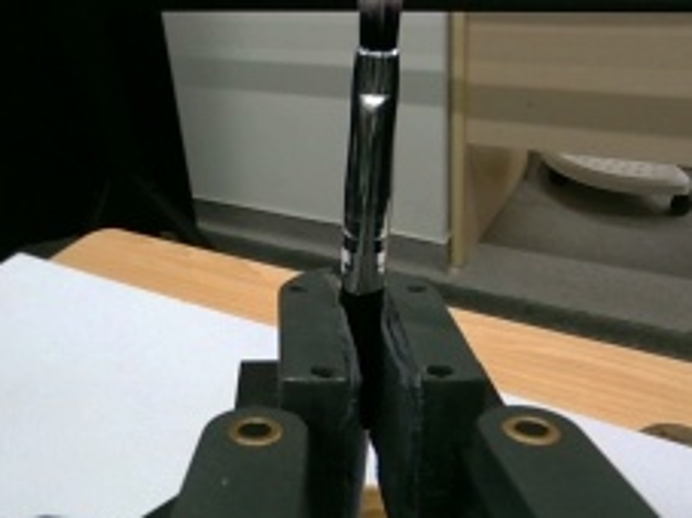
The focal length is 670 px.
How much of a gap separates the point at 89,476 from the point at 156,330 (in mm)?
136

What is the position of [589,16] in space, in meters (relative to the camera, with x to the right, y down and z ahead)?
(0.444, -0.445, 1.271)

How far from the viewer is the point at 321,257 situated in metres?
1.662

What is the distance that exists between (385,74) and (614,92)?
137.2 cm

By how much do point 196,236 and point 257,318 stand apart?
3.630 feet

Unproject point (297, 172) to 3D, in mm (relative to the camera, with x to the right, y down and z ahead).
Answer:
(-127, -218, 1676)

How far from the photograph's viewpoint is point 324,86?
60.40 inches

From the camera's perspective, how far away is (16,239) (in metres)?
1.358

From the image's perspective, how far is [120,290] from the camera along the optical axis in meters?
0.526

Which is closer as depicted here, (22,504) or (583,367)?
(22,504)

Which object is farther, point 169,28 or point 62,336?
point 169,28

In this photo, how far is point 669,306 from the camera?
1473 mm

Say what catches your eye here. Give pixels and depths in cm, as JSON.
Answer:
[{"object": "brush", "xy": [373, 135], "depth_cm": 9.0}]

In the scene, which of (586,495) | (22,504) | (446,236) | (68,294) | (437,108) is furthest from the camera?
(446,236)

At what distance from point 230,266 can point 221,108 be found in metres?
1.183

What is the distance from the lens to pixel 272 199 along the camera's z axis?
1.749 m

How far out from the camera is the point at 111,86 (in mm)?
1422

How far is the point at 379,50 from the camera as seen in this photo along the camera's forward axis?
8.6cm
